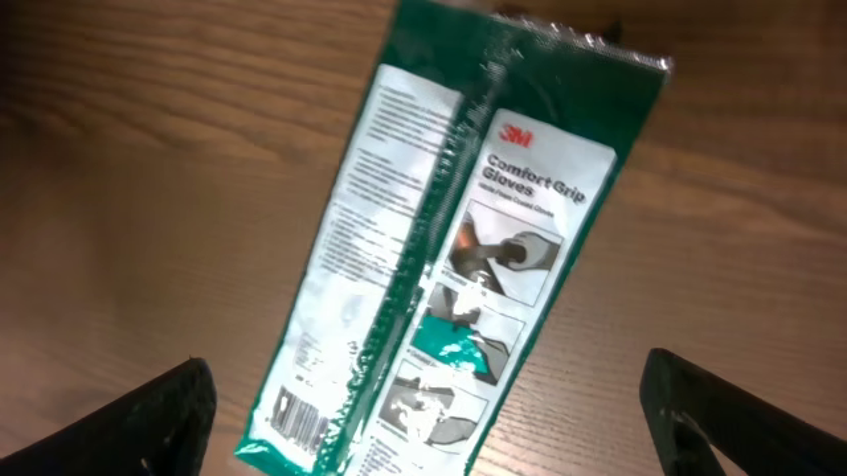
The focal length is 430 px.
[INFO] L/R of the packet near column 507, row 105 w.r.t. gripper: Right
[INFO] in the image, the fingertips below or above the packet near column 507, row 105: Below
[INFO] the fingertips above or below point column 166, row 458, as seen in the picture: Above
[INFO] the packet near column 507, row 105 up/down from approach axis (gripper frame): Up: 0.041 m
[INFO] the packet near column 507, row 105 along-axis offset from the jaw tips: 0.157 m
